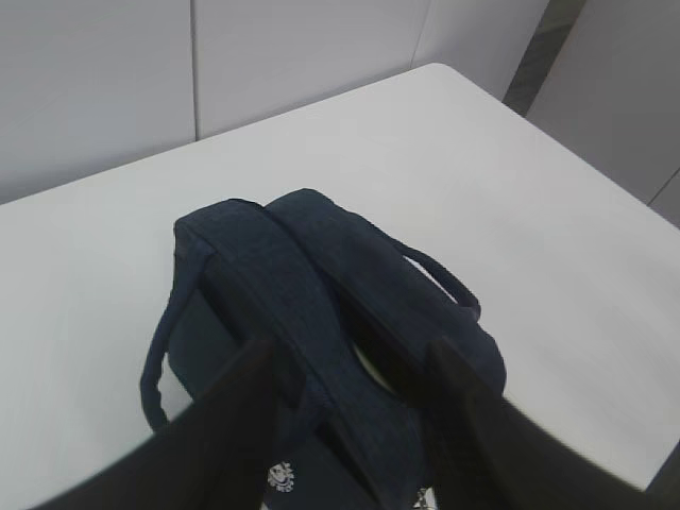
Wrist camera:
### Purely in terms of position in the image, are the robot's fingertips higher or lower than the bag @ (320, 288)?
Lower.

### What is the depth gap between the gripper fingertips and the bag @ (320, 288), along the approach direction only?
18.3cm.

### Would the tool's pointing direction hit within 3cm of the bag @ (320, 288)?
No.

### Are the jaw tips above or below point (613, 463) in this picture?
Above.

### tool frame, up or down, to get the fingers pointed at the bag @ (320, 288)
Down.

